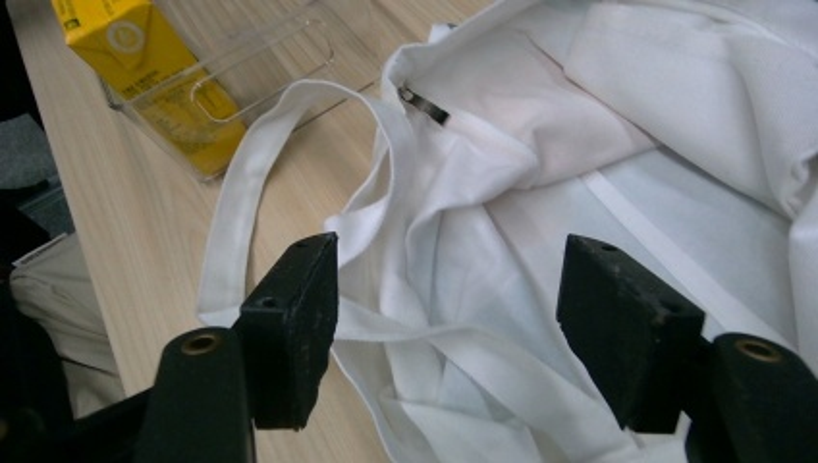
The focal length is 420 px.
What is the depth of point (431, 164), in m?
0.241
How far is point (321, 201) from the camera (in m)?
0.262
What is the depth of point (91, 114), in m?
0.331
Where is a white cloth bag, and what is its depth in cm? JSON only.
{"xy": [689, 188], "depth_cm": 22.9}
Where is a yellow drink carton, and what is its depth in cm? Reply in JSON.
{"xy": [120, 33], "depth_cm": 18.9}
